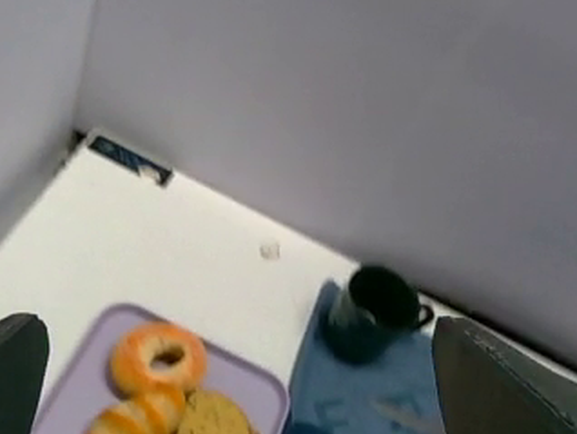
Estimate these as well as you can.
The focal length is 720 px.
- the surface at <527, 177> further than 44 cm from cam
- yes
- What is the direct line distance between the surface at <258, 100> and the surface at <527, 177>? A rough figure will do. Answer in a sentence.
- They're about 31 cm apart.
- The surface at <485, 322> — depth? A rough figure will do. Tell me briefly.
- Depth: 94 cm.
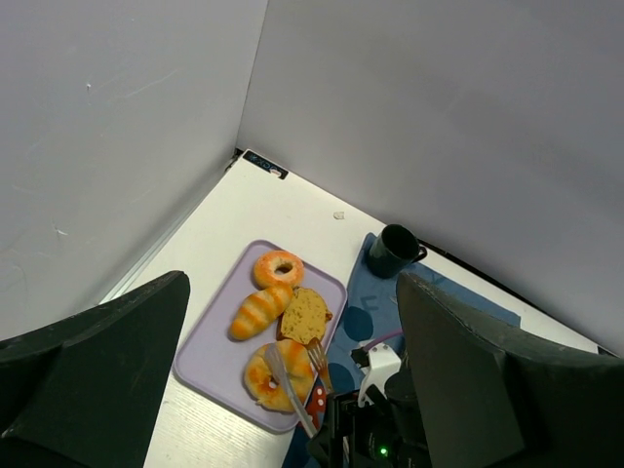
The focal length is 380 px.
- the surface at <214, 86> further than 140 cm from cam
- no
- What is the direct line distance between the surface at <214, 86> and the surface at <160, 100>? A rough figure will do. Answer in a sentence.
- They're about 15 cm apart.
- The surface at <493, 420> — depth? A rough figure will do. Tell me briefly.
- Depth: 7 cm.
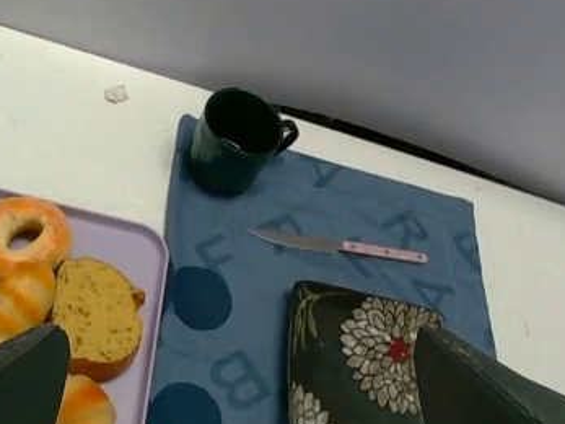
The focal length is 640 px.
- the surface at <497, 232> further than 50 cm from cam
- yes
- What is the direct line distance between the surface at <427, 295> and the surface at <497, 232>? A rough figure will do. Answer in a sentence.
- They're about 18 cm apart.
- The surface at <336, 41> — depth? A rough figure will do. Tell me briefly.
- Depth: 76 cm.
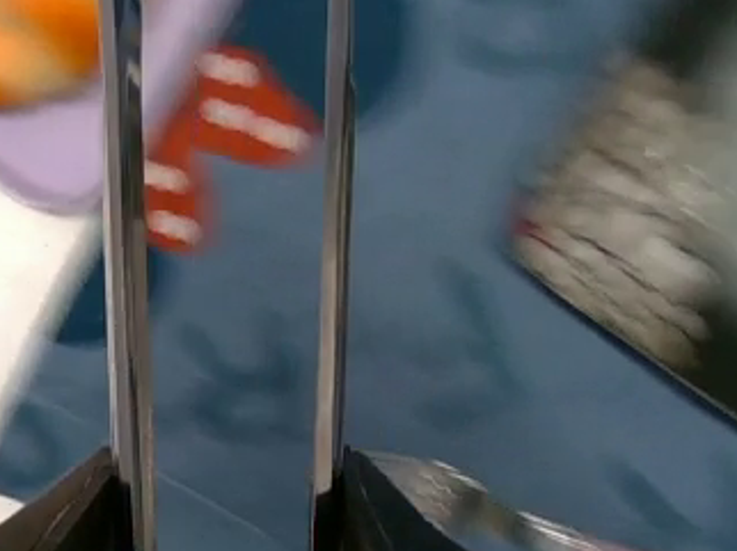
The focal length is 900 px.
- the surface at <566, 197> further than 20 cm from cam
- yes
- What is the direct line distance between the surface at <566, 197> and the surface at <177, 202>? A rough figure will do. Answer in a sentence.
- They're about 14 cm apart.
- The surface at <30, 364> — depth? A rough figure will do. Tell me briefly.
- Depth: 36 cm.
